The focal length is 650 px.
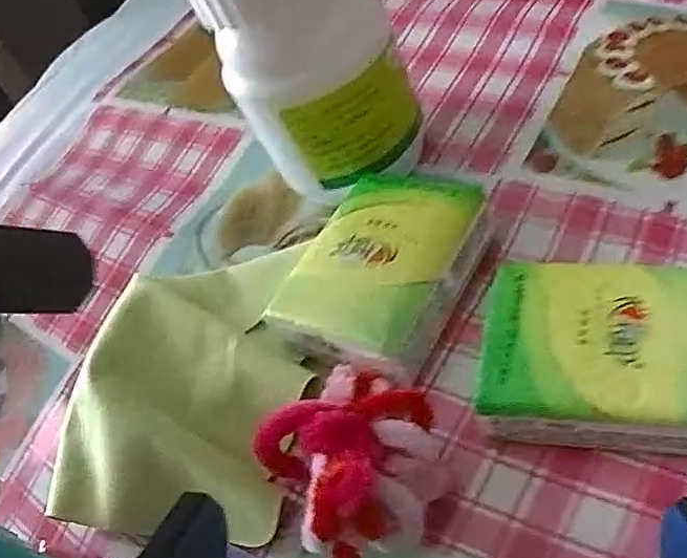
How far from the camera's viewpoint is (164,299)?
214 mm

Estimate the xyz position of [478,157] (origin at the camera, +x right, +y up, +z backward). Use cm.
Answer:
(4.9, 4.5, -23.2)

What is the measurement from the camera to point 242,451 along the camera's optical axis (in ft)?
0.600

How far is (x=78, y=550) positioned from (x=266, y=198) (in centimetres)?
15.2

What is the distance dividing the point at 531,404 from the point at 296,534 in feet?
0.242

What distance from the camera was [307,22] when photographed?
0.180m

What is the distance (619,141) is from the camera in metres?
0.211

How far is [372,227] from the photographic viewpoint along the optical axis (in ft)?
0.639

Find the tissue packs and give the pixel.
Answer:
[390,266]

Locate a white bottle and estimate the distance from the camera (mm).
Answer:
[312, 46], 185 mm

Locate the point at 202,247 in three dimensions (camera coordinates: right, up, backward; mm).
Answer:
(-56, 13, -254)

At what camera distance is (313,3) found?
0.579ft

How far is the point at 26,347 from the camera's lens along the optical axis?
0.846 ft

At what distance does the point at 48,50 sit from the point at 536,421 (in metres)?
0.829

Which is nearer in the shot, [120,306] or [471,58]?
[120,306]

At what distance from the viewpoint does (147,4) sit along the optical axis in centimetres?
44.0

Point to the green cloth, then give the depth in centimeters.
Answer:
[170,413], 19.0 centimeters

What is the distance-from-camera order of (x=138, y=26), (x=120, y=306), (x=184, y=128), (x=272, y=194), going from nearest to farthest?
(x=120, y=306)
(x=272, y=194)
(x=184, y=128)
(x=138, y=26)

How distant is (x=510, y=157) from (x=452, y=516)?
0.130m

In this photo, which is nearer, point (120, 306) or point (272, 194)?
point (120, 306)
